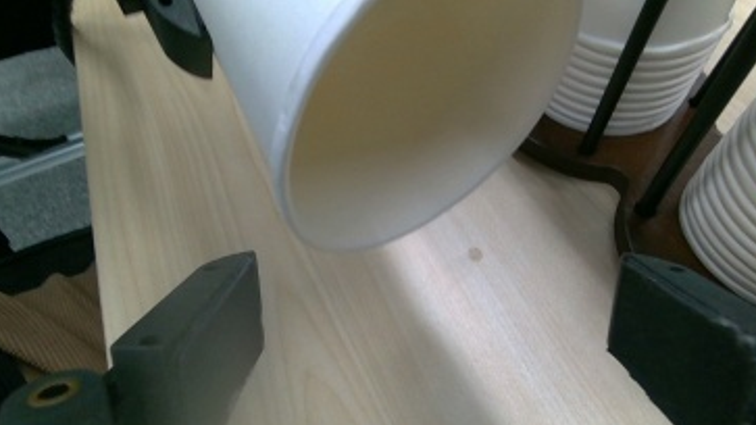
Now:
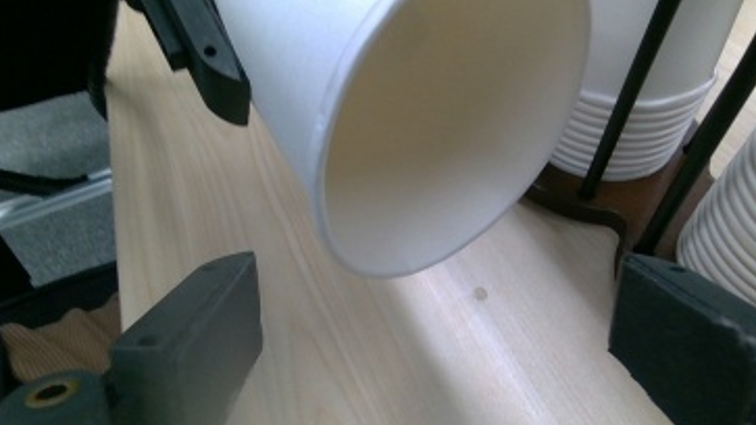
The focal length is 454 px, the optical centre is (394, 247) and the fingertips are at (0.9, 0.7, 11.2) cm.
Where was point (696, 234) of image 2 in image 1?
[702, 191]
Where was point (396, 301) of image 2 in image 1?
[388, 261]
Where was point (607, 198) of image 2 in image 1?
[608, 154]
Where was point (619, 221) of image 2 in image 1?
[621, 178]
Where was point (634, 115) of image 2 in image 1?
[641, 63]
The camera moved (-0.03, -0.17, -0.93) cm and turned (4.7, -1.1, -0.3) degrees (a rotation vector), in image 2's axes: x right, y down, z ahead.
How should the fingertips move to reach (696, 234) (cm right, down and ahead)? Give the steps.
Same point in image 1: (702, 191)
Lens distortion: small
With the camera's turn undone = (702, 191) rotated by (-4.7, 1.1, 0.3) degrees = (713, 230)
Disparity in x = 713 - 696 = 17 px
Pixels from centre = 713 - 394 = 319 px
Depth = (focal length × move right - pixels from centre × move ahead) / disparity = (454 × (-0.03) - 319 × (-0.93)) / 17 = (-13.62 - (-296.67)) / 17 = 283.05 / 17 = 16.7 cm
Right of the camera = (x - centre x) × depth / focal length = (696 - 394) × 16.7 / 454 = 11.1 cm
Down from the camera = (y - centre y) × depth / focal length = (234 - 247) × 16.7 / 454 = -0.5 cm
Offset = (right, down, depth) - fingertips = (11.1, -0.5, 16.7) - (0.9, 0.7, 11.2) = (10.2, -1.2, 5.5) cm
Is that point where the fingertips would close? no
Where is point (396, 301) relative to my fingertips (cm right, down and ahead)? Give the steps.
Same point in image 1: (388, 261)
Lens distortion: small
With the camera's turn undone = (388, 261) rotated by (-4.7, 1.1, 0.3) degrees = (397, 298)
Disparity in y = 298 - 301 = -3 px, too small to triangulate
Depth ≈ 19.9 cm
Right of the camera = (x - centre x) × depth / focal length = (396 - 394) × 19.9 / 454 = 0.1 cm
Down from the camera = (y - centre y) × depth / focal length = (301 - 247) × 19.9 / 454 = 2.4 cm
Offset = (right, down, depth) - fingertips = (0.1, 2.4, 19.9) - (0.9, 0.7, 11.2) = (-0.8, 1.7, 8.7) cm
Is that point where the fingertips would close? no
